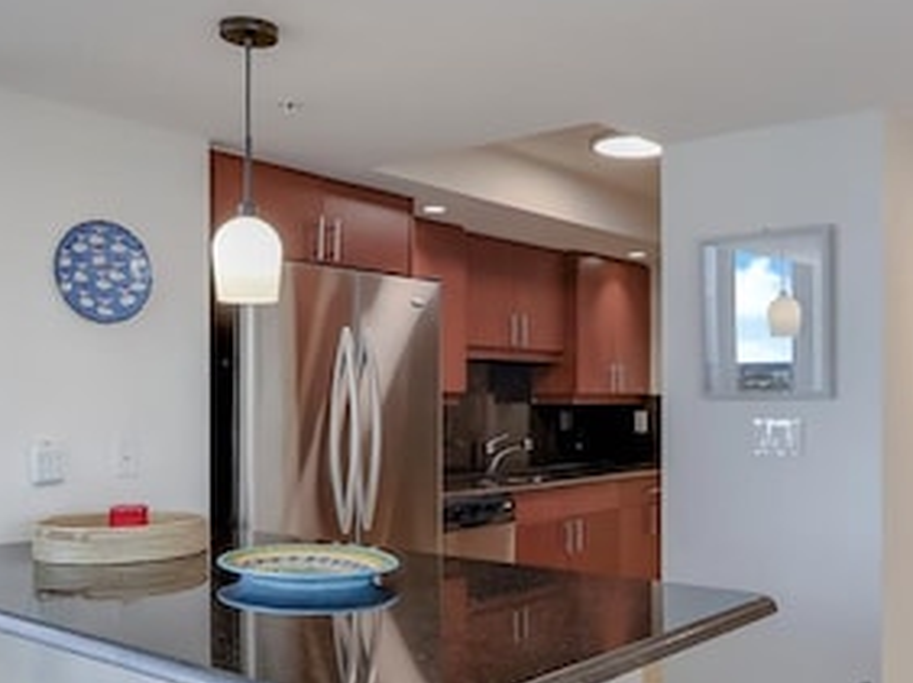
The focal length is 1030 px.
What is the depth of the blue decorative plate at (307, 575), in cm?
200.8
